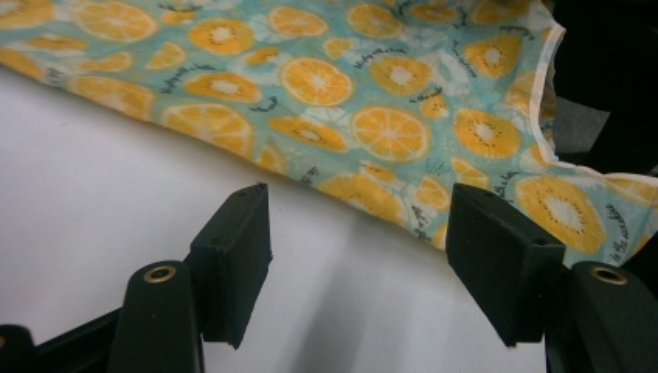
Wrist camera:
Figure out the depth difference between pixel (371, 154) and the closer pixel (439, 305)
about 46 millimeters
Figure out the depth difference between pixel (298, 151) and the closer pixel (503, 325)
about 104 millimeters
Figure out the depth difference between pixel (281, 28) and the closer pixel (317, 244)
about 105 millimeters
